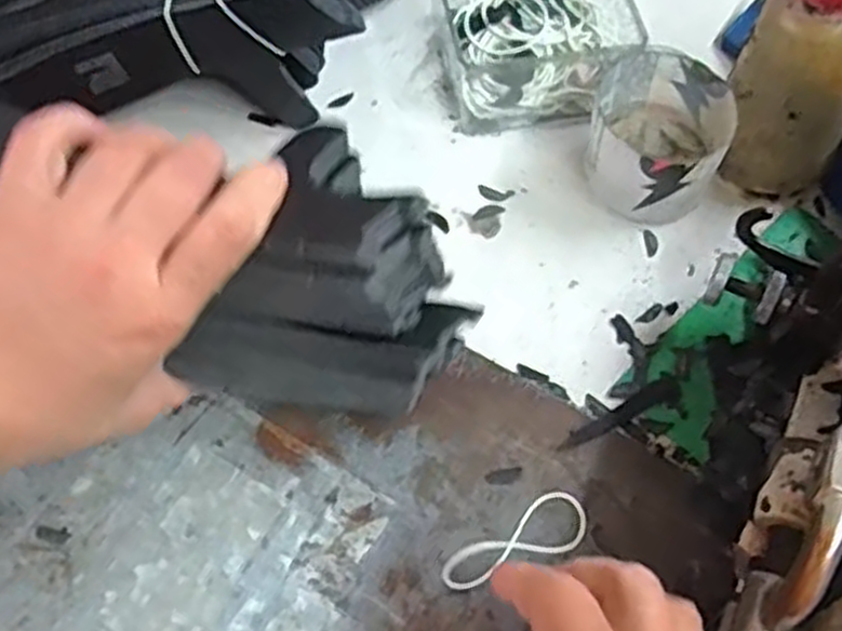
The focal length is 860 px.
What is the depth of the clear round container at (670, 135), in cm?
43.5
